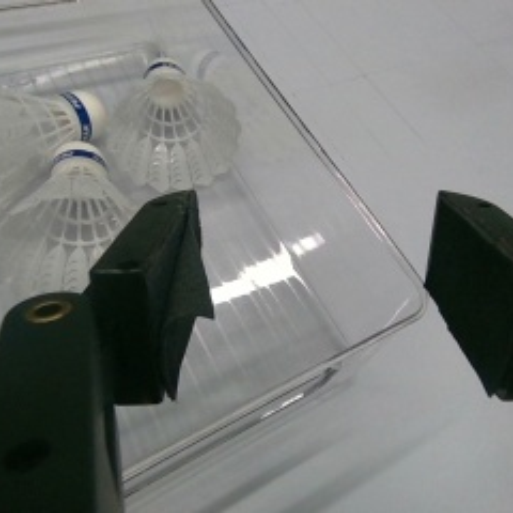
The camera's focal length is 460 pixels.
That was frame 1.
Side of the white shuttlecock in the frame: left.
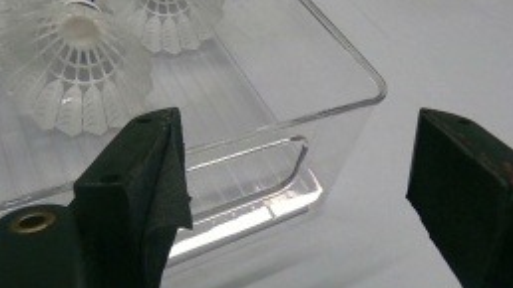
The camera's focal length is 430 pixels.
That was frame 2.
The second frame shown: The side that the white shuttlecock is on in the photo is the left.
